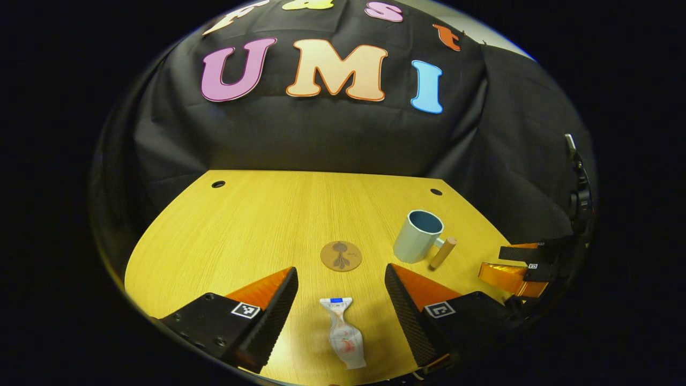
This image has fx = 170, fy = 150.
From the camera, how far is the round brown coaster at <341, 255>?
around 0.330 m
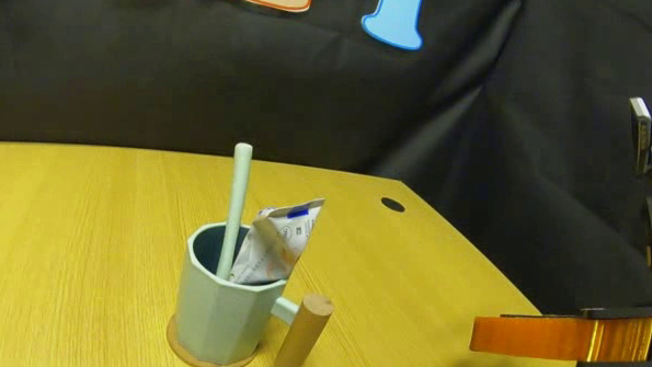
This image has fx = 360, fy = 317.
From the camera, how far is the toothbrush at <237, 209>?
around 0.261 m
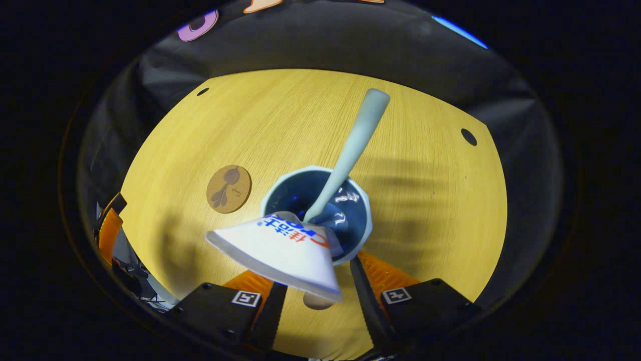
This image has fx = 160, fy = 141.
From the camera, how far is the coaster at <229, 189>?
around 0.210 m
